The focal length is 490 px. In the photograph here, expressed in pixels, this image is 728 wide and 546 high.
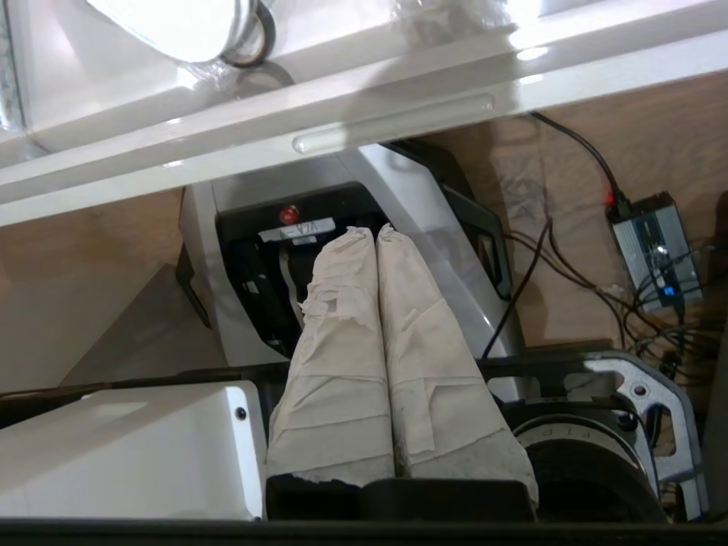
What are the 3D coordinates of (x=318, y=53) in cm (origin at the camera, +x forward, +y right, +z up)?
(45.6, -4.3, 20.4)

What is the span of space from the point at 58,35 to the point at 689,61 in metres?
0.55

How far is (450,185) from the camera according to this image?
2.258 ft

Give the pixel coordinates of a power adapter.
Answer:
(654,250)

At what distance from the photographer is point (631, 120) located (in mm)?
798

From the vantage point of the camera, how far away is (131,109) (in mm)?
521

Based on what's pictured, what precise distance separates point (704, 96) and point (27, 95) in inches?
36.15

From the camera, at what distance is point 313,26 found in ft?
1.46

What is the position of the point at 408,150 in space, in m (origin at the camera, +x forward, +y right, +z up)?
(0.666, 0.057, 0.164)

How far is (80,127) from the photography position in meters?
0.54

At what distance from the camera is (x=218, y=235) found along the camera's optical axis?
2.453ft

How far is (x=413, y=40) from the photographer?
0.43 meters

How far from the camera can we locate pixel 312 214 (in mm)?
695
